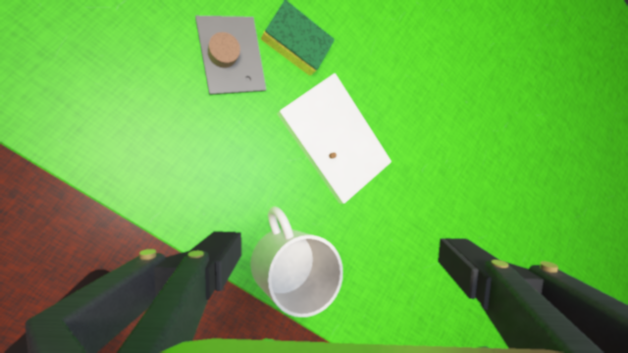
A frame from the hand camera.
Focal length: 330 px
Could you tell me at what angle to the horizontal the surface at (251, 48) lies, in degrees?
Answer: 0
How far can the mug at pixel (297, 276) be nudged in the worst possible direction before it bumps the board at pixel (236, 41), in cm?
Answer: 15.7
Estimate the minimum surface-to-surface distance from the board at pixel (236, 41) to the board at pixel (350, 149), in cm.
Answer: 3.3
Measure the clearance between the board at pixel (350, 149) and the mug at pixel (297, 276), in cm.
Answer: 7.1
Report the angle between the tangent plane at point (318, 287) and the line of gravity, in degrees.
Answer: 0
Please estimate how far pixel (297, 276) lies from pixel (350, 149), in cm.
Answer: 19.4
